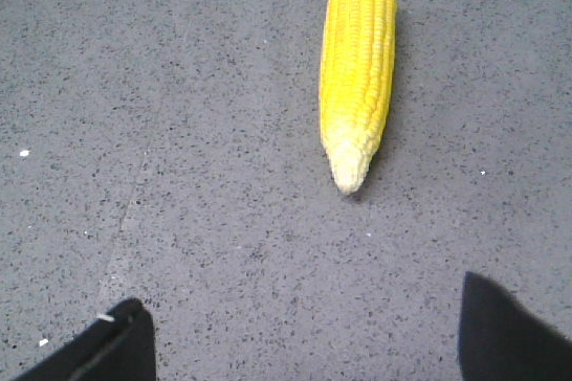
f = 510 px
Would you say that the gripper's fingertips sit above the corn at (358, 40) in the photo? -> no
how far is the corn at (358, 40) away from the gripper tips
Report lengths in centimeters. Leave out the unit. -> 25.4
